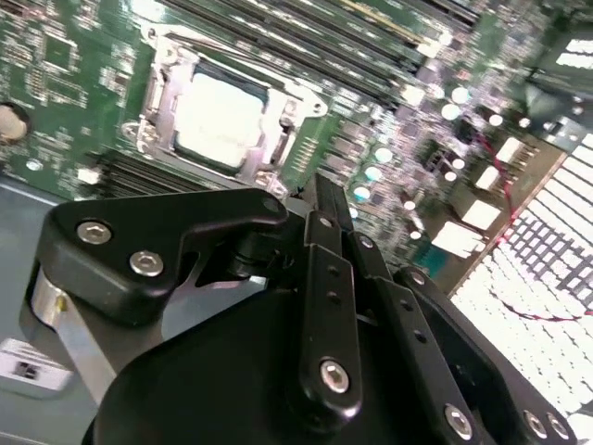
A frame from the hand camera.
The chip near (220, 118) from the point at (41, 70), distance? Measure in cm. 10.3
Has the chip near (220, 118) got more than 13 centimeters of space between it and the camera? Write 1 for yes and 0 for no. 1
Could you estimate how far the point at (41, 70) is from the camera? Measure in cm. 20.1
Out of the point at (466, 213) and the point at (119, 324), which is closer in? point at (119, 324)
